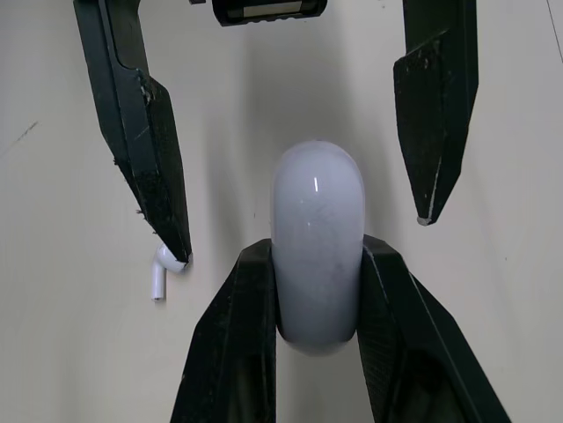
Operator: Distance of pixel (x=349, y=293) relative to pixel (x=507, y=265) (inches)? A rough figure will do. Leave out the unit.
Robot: 7
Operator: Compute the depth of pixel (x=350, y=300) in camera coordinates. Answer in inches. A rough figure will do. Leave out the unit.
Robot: 3
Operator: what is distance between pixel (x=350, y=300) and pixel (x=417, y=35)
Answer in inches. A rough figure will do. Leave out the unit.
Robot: 3
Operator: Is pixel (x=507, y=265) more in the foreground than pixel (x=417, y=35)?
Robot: no
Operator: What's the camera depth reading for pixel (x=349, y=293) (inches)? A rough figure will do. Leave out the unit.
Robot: 3
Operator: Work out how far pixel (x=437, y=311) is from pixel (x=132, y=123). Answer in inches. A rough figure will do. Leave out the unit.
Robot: 3
